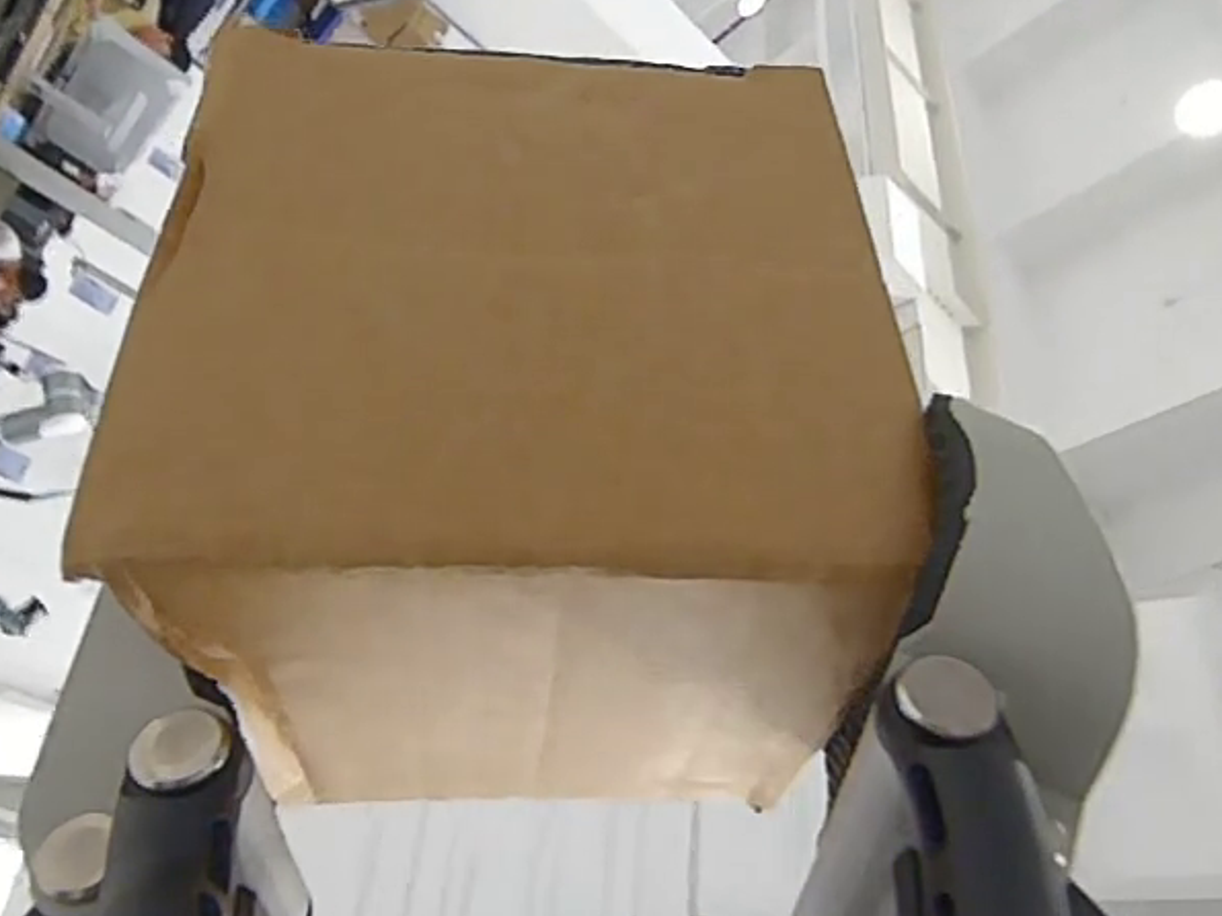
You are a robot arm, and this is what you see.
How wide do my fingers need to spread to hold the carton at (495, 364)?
7.9cm.
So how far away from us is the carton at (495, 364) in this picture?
9.9cm.
